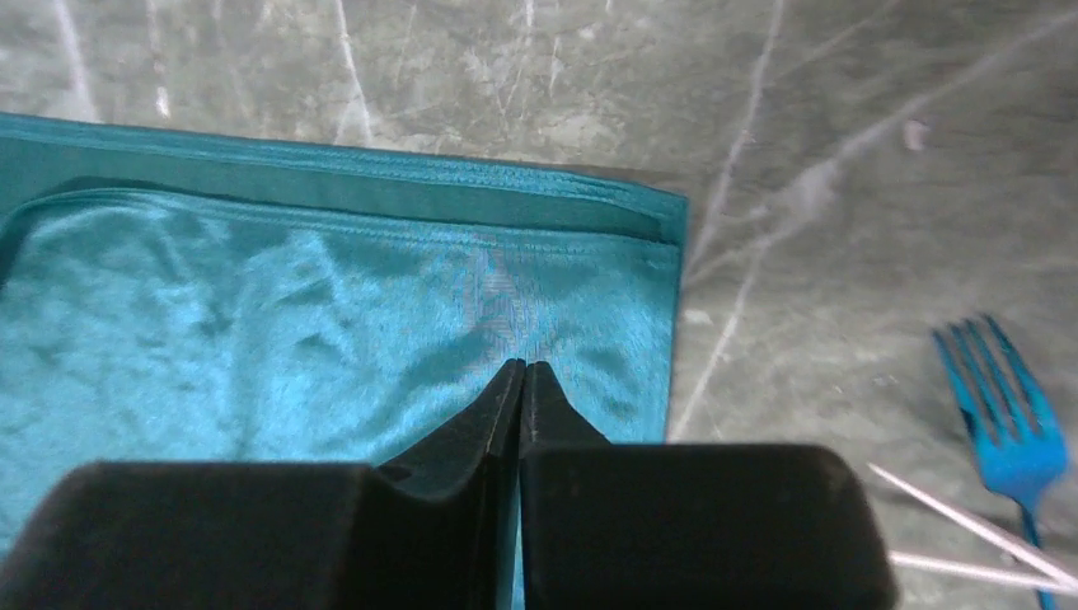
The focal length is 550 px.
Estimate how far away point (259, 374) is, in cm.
22.9
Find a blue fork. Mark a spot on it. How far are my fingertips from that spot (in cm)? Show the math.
Where the fingertips would meet: at (527, 372), depth ≈ 14.9 cm
Blue fork: at (1012, 426), depth ≈ 17.1 cm
Ahead = object depth − fingertip depth = 17.1 − 14.9 = 2.2 cm
Right of the fingertips ≈ 15.1 cm
Down from the fingertips ≈ 2.0 cm
Total distance = √(ahead² + right² + down²) = √(2.2² + 15.1² + 2.0²) = 15.4 cm
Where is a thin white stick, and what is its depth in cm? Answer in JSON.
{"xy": [1023, 552], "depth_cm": 17.7}
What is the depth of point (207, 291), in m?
0.222
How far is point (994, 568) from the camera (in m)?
0.186
